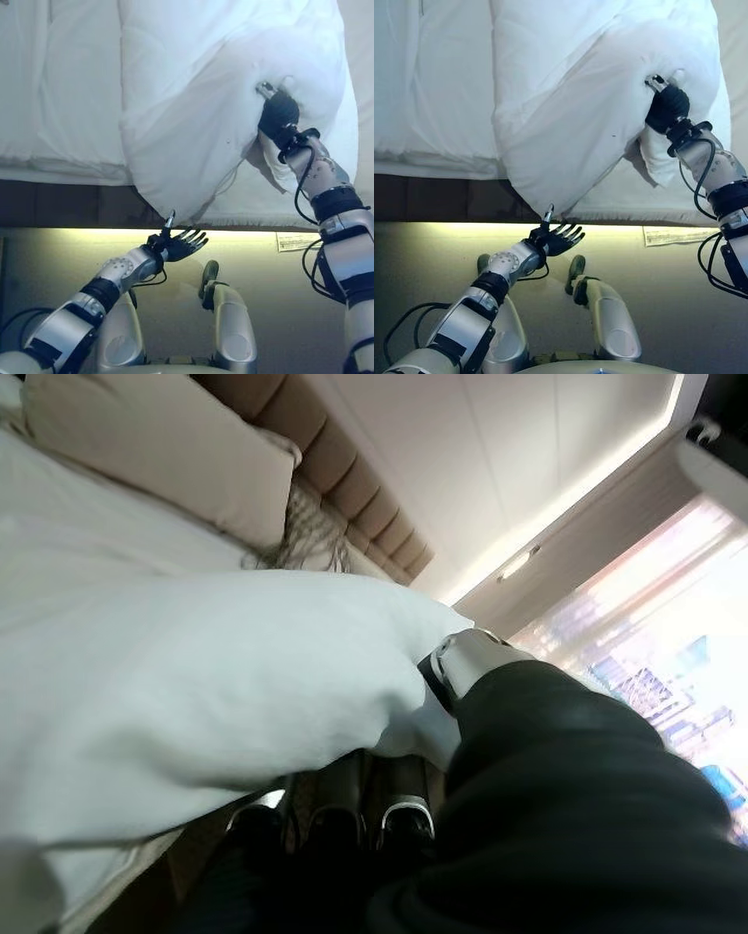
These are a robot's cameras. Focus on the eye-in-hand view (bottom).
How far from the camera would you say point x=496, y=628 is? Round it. about 3.3 m
